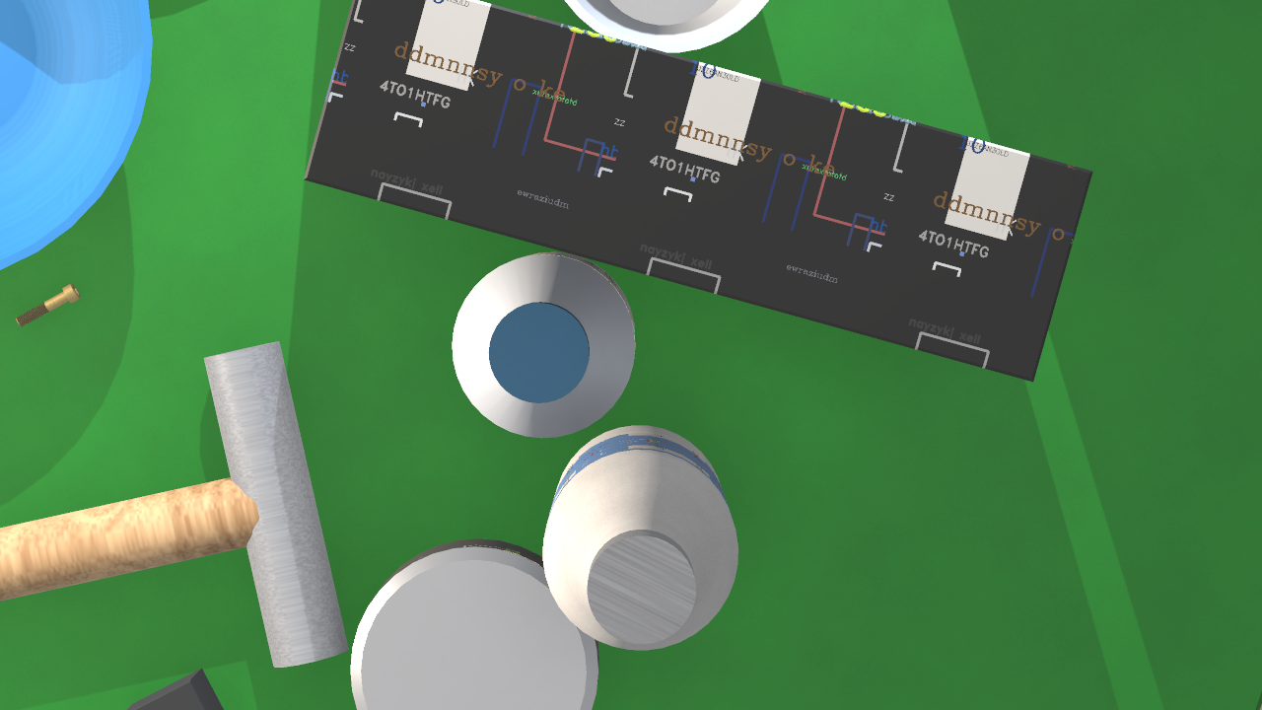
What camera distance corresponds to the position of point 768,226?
76.8 centimetres

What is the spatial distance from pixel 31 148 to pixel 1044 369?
0.362 meters

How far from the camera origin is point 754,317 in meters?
1.051

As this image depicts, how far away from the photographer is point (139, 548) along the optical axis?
3.378ft

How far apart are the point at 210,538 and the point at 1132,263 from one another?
0.335m

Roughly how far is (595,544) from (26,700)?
287 millimetres

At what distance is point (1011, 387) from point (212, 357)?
27.9 cm

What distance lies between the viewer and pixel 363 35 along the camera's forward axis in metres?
0.766

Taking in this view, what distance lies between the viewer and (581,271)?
3.073 ft

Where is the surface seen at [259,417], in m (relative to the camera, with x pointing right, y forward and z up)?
(-0.127, 1.026, -0.021)

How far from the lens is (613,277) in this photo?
1.050m

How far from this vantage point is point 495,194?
2.518ft

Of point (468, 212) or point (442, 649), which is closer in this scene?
point (468, 212)

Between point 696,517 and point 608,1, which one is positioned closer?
point 696,517

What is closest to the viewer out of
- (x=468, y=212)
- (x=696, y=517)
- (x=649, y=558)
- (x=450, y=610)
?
(x=468, y=212)

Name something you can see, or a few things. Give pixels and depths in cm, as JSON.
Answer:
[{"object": "bolt", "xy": [49, 305], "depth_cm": 104.6}, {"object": "box", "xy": [701, 177], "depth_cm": 76.7}]

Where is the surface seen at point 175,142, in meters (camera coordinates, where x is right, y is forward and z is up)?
(-0.160, 1.048, 0.074)

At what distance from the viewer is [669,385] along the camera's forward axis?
105.2 centimetres
